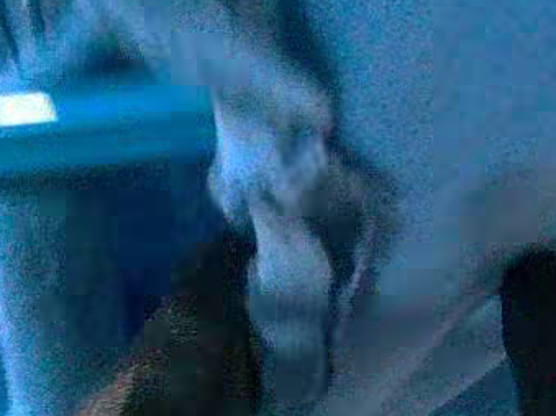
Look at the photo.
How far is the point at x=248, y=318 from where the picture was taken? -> about 0.075 m
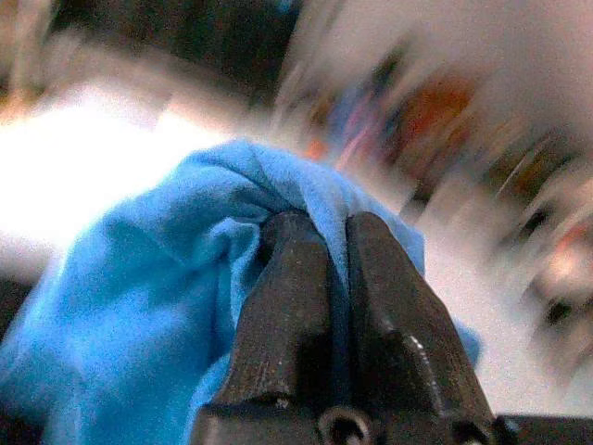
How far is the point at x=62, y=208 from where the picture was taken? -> about 0.457 m
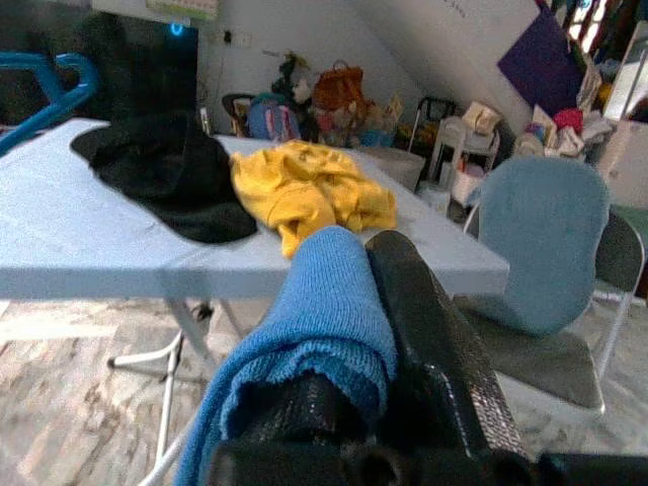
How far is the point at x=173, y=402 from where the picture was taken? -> about 1.207 m
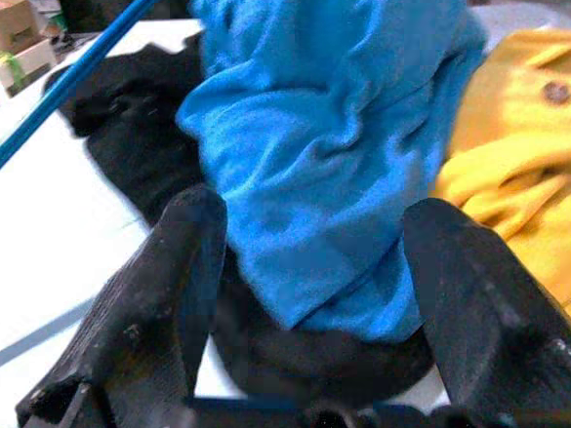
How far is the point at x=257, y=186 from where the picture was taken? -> about 0.167 m
